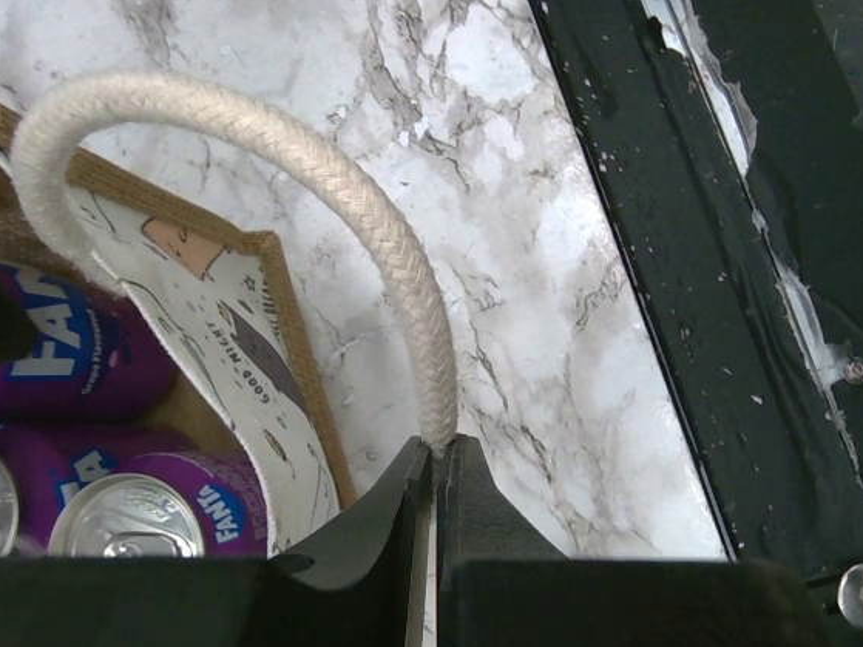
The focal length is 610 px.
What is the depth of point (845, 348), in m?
0.276
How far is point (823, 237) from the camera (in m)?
0.282
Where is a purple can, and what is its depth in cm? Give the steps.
Location: (99, 368)
Edges: (63, 419), (87, 293)
Size in pixels = sqrt((87 - 63)^2 + (419 - 293)^2) = 128 px
Real size ≈ 5.2 cm
Distance from the camera = focal length * real size / size in pixels = 610 * 5.2 / 128 = 24.8 cm
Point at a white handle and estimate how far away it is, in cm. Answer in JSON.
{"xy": [85, 105], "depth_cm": 11.3}
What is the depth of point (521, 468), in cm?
29.2
